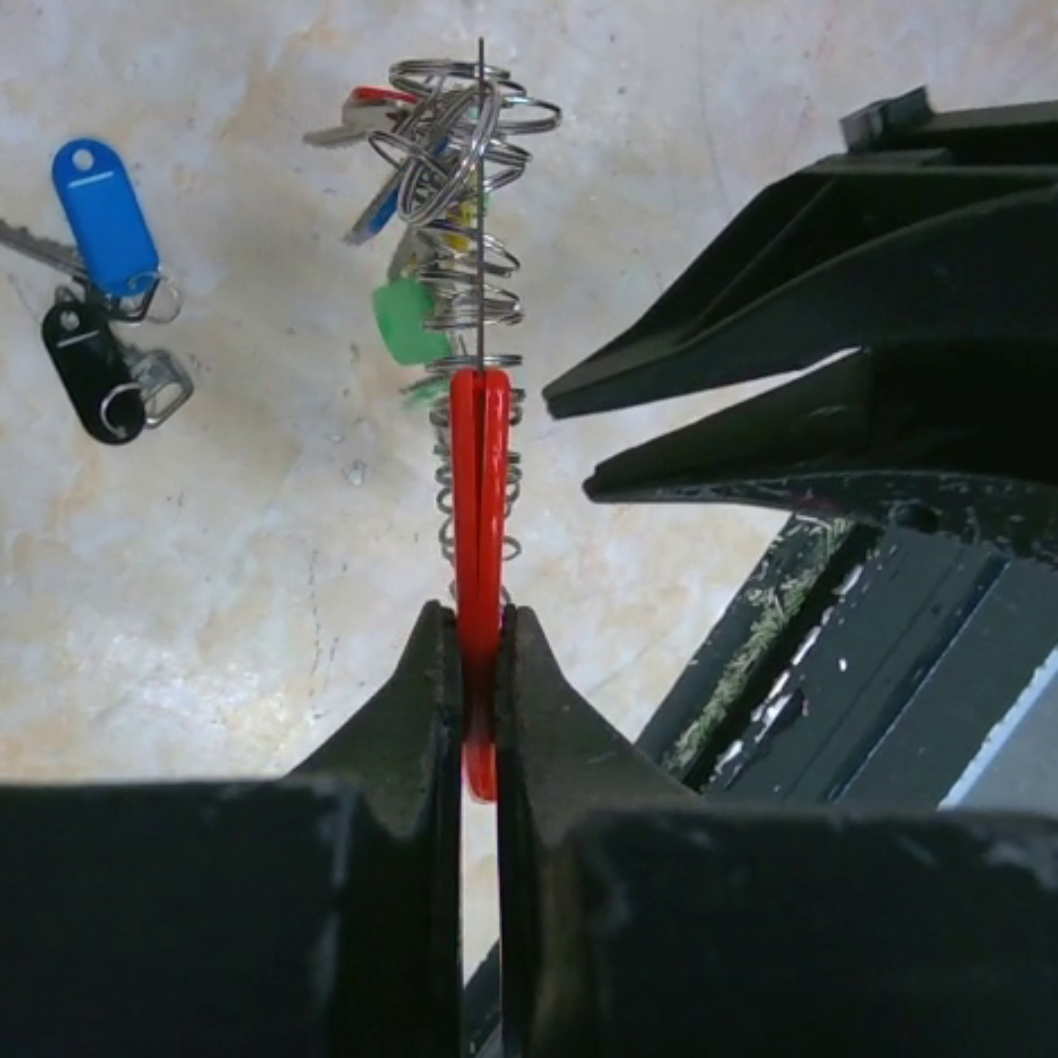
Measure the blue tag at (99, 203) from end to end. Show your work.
True span ≈ 4.9 cm
Edges: (75, 141), (135, 295)
Span in pixels = √((135 − 75)² + (295 − 141)²) = 165 px
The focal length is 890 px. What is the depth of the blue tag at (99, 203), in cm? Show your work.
Distance from the camera = focal length × true span / span in pixels = 890 × 4.9 / 165 = 26.4 cm
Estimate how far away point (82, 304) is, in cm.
28.4
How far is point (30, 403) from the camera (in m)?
0.290
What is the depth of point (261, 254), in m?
0.294
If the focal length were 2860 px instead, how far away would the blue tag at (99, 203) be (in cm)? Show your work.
Distance from the camera = focal length × true span / span in pixels = 2860 × 4.9 / 165 = 84.9 cm
